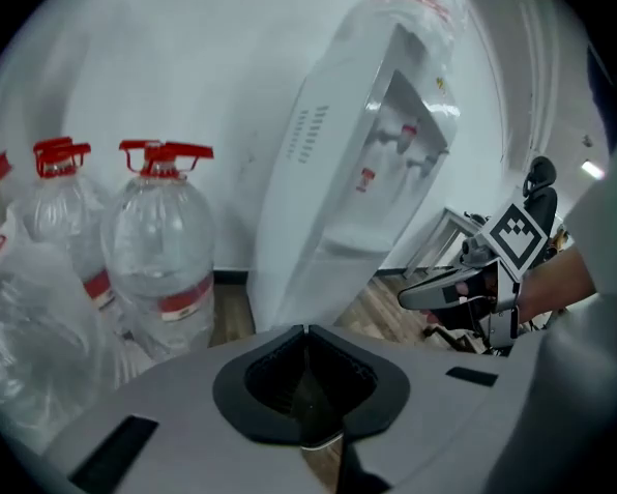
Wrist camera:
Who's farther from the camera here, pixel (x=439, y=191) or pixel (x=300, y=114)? pixel (x=439, y=191)
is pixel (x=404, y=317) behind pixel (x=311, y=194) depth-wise yes
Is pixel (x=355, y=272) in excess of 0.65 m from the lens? no
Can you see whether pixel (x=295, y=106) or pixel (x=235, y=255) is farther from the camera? pixel (x=235, y=255)
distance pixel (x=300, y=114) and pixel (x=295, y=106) 0.058 m
